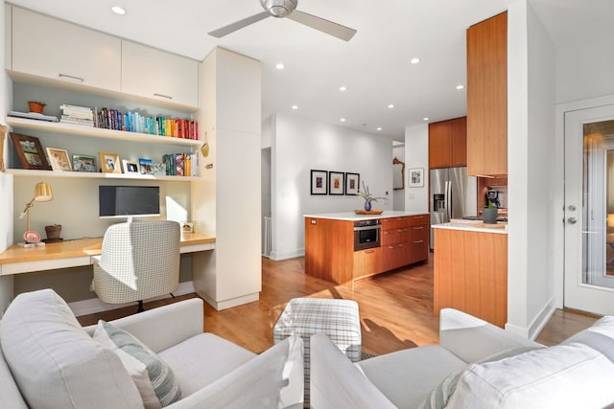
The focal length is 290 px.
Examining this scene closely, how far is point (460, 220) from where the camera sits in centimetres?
313

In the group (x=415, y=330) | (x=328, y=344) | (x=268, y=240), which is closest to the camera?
(x=328, y=344)

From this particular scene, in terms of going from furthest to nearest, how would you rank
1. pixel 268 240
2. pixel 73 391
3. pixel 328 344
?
pixel 268 240 > pixel 328 344 > pixel 73 391

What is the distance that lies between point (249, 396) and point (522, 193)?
231cm

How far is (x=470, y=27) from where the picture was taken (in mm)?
2537

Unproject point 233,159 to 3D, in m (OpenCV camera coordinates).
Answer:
(-0.77, -0.47, 3.00)

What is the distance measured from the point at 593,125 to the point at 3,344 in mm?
4354

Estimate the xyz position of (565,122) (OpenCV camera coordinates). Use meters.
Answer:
(2.67, -0.85, 2.95)

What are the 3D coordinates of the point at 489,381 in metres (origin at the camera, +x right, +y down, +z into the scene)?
(0.34, 0.33, 0.53)

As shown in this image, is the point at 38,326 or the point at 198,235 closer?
the point at 38,326

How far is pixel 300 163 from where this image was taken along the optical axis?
5543mm

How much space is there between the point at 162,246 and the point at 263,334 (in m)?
1.10

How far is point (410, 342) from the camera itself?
2240mm

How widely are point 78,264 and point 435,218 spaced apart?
567 cm

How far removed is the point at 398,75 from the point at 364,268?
2.54 meters

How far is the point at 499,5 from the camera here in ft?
7.37

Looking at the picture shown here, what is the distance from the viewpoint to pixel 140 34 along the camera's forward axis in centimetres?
265

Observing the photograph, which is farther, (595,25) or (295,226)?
(295,226)

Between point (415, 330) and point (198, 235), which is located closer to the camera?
point (415, 330)

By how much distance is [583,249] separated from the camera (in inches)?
114

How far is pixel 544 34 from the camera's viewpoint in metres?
2.58

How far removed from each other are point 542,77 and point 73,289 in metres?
4.75

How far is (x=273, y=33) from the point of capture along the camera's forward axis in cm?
265
